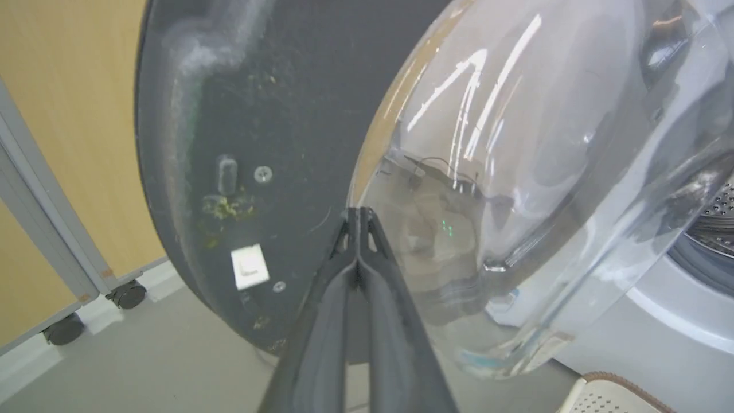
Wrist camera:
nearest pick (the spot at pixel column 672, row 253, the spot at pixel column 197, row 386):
The spot at pixel column 672, row 253.
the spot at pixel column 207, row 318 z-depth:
63.1 cm.
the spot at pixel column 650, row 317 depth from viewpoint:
39.8 cm.
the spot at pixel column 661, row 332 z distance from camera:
39.5 cm.
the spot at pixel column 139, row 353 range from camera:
55.4 cm.
